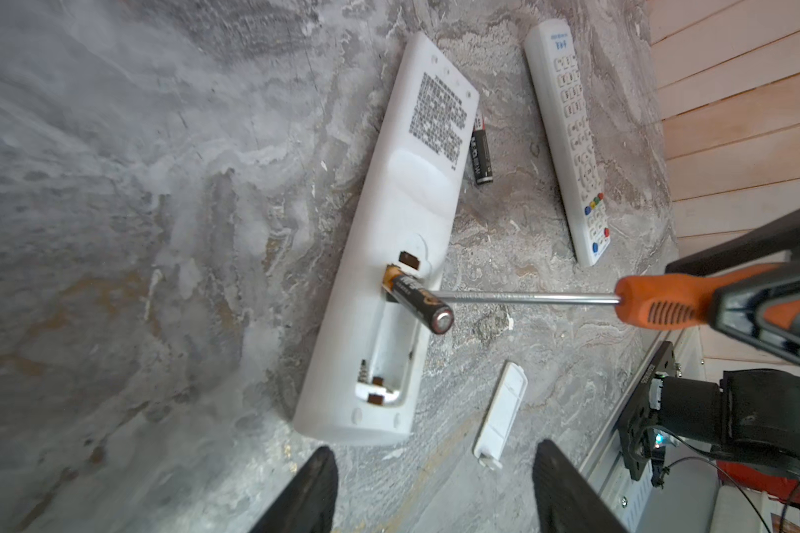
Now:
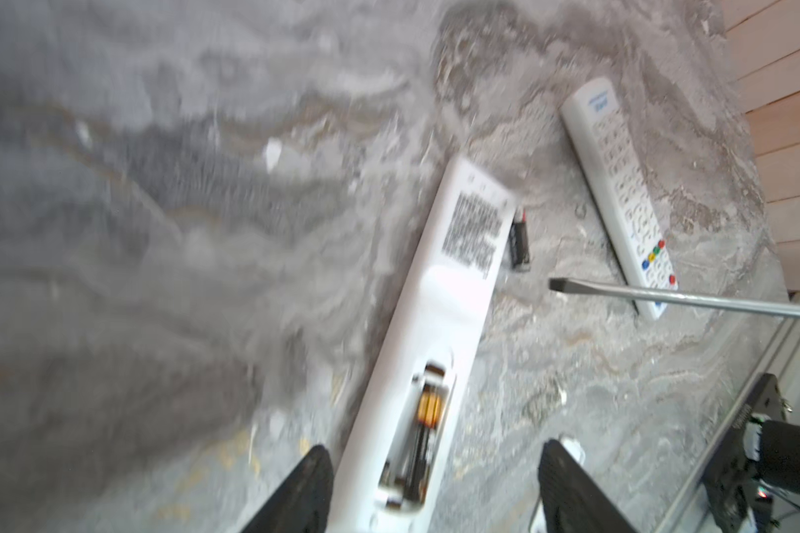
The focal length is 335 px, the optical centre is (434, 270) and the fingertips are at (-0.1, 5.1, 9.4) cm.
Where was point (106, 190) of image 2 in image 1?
out of view
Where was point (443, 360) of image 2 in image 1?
[416, 253]
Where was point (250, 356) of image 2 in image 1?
[158, 183]
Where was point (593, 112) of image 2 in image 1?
[554, 47]
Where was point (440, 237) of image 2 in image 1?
[406, 115]
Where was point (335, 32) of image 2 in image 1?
out of view
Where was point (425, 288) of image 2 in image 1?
[394, 168]
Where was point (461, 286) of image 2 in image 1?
[429, 176]
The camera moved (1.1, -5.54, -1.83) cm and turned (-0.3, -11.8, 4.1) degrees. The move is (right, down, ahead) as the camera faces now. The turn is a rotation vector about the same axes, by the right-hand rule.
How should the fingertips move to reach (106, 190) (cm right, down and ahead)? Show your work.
Same point in image 1: out of view, so can't triangulate
Estimated depth ≈ 12.3 cm
Right of the camera = (x − centre x) × depth ÷ focal length = (106 − 434) × 12.3 ÷ 335 = -12.0 cm
Down from the camera = (y − centre y) × depth ÷ focal length = (190 − 270) × 12.3 ÷ 335 = -2.9 cm
Offset = (right, down, depth) − fingertips = (-12.0, -2.9, 12.3) − (-0.1, 5.1, 9.4) = (-11.9, -8.0, 2.9) cm
Between the fingers? no
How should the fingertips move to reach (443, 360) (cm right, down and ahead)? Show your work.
Same point in image 1: (416, 253)
Lens distortion: small
Without the rotation = (416, 253) rotated by (0.3, 11.8, -4.1) degrees = (484, 250)
Parallax in y = 250 − 360 = -110 px
Pixels from centre = 250 − 270 = -20 px
Depth = (focal length × move down − pixels from centre × move ahead) ÷ parallax = (335 × (-5.54) − (-20) × (-1.83)) ÷ (-110) = (-1855.9 − 36.6) ÷ (-110) = -1892.5 ÷ (-110) = 17.2 cm
Right of the camera ≈ 0.5 cm
Down from the camera ≈ 4.3 cm
Offset = (right, down, depth) − fingertips = (0.5, 4.3, 17.2) − (-0.1, 5.1, 9.4) = (0.6, -0.8, 7.8) cm
Between the fingers? no
